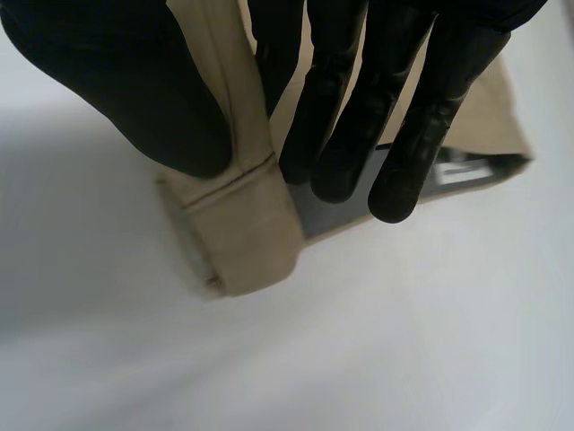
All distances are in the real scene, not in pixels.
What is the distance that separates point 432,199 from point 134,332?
0.749 feet

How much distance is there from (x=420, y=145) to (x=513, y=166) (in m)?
0.310

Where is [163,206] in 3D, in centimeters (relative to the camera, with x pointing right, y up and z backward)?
(-5.7, 0.3, -16.7)

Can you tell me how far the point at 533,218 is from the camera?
36.6cm

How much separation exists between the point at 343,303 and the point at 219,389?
8.5 cm

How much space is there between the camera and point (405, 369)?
23.1 cm

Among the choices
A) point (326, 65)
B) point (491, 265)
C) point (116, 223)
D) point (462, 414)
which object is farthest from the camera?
point (491, 265)

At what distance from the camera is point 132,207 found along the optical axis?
16.0 cm

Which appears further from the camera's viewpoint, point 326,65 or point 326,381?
point 326,381

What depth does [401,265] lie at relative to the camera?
0.244 meters

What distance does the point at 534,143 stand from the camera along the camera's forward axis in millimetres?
402

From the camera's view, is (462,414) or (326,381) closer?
(326,381)

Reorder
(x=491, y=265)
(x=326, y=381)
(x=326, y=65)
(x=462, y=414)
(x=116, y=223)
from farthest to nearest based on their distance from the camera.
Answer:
1. (x=491, y=265)
2. (x=462, y=414)
3. (x=326, y=381)
4. (x=116, y=223)
5. (x=326, y=65)

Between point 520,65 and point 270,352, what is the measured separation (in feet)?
1.477

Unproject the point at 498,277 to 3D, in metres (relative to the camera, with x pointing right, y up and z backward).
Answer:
(0.189, -0.057, -0.308)

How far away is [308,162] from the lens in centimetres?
13.4

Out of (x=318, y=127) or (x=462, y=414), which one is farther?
(x=462, y=414)

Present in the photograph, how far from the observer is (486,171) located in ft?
1.069

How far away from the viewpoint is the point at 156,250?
163mm

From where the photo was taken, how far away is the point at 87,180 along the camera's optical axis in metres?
0.152

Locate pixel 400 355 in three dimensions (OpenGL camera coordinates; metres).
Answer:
(0.076, -0.093, -0.230)

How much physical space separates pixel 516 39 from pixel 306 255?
1.382 feet

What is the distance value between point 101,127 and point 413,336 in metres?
0.224
